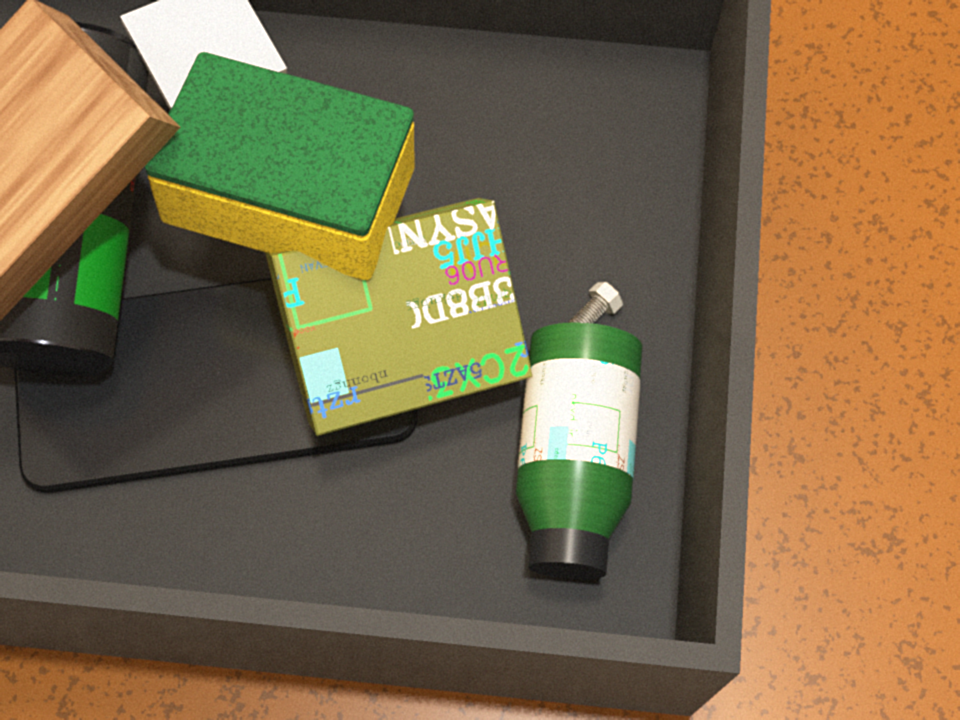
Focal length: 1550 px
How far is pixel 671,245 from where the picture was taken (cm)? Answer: Depth: 66.0 centimeters.
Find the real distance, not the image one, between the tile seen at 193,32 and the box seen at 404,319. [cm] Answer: About 14.9 centimeters.
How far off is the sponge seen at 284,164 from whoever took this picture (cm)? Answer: 55.8 centimeters from the camera.
